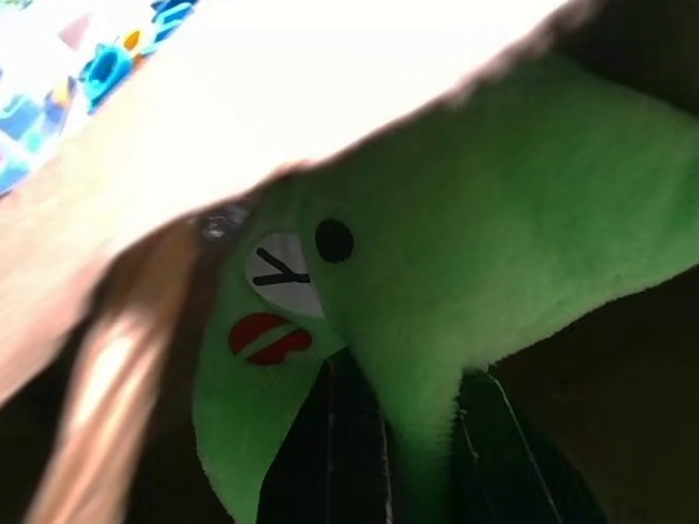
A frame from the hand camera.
Find the distance between the spot at (447, 226) and the camera. (Unit: inches) A rough figure will do. Tell me briefly.
From the viewpoint of this photo, the spot at (447, 226) is 3 inches away.

I want to know how far the spot at (581, 303) is from the camera. (Unit: inches) A rough figure will do. Tell me briefly.
Looking through the camera, the spot at (581, 303) is about 3 inches away.

Where along the depth axis is the spot at (583, 103), counting from the camera, in inches? A rough figure will do. Tell me briefly.
Along the camera's viewing axis, the spot at (583, 103) is 3 inches out.

Estimate how far from the lens the spot at (664, 120) is. (Unit: inches) A rough figure will do. Tell me briefly.
Measured from the camera, the spot at (664, 120) is 3 inches away.

Determine whether the spot at (480, 380) is located at a distance greater than 2 inches from the camera. Reply YES or NO.
YES

What's the range from the camera to the spot at (286, 246), in inches? A rough figure will do. Tell me briefly.
The spot at (286, 246) has a depth from the camera of 4 inches.

